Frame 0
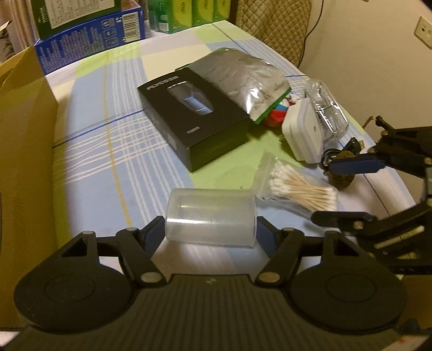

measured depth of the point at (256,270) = 16.5 centimeters
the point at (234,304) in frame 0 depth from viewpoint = 4.7 centimeters
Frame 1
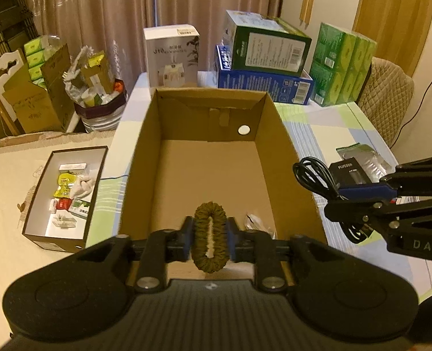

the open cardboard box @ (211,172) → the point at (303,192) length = 19.7 centimeters
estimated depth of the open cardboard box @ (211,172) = 40.7 centimeters
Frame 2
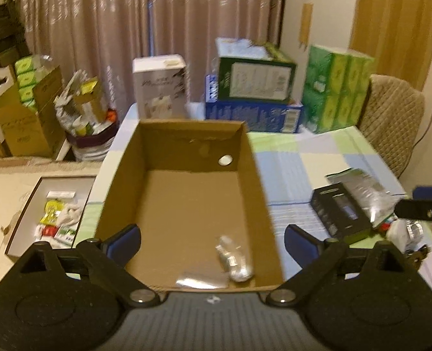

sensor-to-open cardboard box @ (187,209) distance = 45.6 centimeters
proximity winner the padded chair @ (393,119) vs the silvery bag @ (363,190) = The silvery bag
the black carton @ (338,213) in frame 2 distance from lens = 41.0 centimeters
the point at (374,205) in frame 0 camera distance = 20.4 centimeters
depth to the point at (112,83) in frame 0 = 29.5 centimeters
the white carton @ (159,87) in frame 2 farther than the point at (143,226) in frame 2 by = 16.3 centimeters
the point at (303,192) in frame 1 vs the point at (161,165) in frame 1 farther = The point at (161,165) in frame 1
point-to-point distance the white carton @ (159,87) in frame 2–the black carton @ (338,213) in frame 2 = 51.0 centimeters
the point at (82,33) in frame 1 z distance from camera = 105.5 centimeters
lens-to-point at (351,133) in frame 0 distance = 27.3 centimeters
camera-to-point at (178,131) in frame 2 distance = 46.7 centimeters
